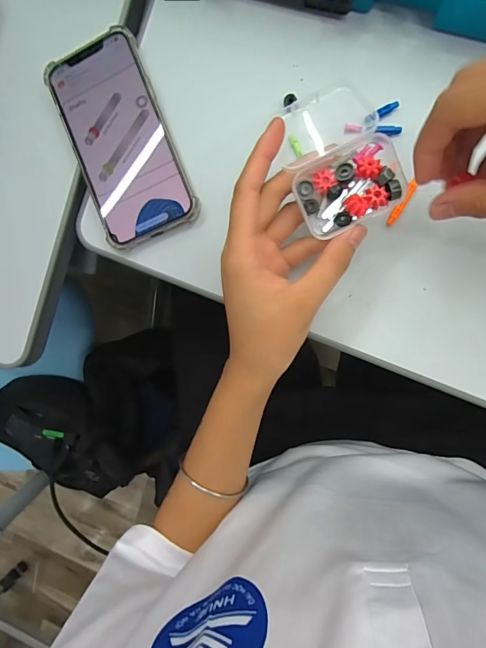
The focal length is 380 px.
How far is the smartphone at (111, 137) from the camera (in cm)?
30.8
